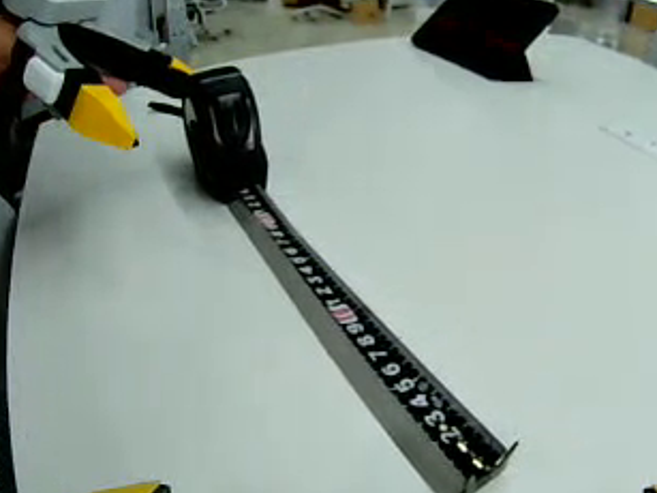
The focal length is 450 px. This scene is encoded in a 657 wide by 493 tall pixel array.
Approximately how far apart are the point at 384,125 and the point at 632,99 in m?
0.353

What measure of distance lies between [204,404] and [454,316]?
0.126 metres

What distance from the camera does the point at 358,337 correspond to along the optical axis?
200 mm

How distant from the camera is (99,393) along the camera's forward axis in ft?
0.623

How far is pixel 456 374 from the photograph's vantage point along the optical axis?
0.189m

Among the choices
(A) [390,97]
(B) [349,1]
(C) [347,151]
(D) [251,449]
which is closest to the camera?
(D) [251,449]

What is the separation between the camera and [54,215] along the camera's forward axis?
0.333 m

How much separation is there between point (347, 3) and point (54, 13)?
4572 mm

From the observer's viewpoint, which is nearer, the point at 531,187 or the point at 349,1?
the point at 531,187

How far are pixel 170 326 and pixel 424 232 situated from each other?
156 millimetres

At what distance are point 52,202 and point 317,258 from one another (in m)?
0.270

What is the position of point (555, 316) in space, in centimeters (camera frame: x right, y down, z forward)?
(11.6, 3.6, 21.0)

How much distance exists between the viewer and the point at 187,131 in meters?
0.338

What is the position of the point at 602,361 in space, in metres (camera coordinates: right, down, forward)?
(0.131, 0.056, 0.185)

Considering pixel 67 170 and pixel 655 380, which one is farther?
pixel 67 170

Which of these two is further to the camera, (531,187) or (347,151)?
(347,151)

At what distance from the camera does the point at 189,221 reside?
0.293m

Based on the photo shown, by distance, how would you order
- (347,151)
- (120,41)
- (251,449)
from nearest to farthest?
(251,449) → (120,41) → (347,151)

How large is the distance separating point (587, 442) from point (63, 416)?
0.782 feet

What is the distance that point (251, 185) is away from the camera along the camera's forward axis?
12.32 inches

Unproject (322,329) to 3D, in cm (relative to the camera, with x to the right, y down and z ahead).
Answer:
(-0.3, 3.8, 21.0)

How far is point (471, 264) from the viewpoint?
24.4 centimetres

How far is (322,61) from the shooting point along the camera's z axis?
2.006 ft
